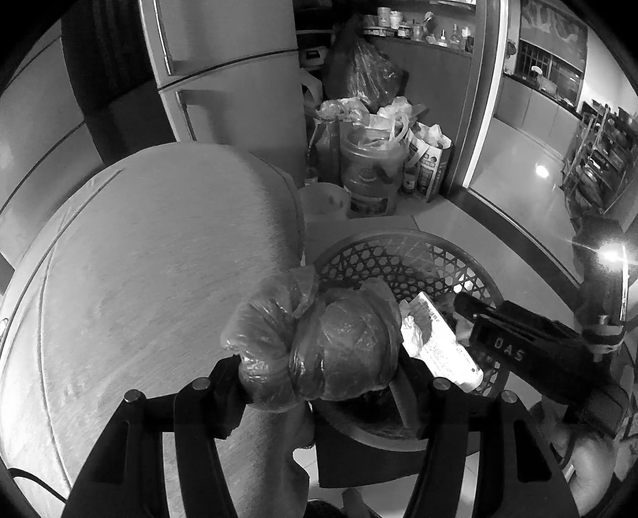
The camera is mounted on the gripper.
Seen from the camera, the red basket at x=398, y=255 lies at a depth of 298 millimetres.
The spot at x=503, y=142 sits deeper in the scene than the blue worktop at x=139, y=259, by 1464 millimetres.
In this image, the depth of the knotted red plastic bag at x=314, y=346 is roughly 86 millimetres.
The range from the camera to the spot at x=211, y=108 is 610 millimetres.
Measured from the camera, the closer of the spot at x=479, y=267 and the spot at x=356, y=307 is the spot at x=356, y=307.
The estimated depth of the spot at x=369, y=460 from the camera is 240 millimetres.
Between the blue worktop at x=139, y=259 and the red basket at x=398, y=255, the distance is 310 millimetres.
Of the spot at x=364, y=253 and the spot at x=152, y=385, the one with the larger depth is the spot at x=364, y=253.
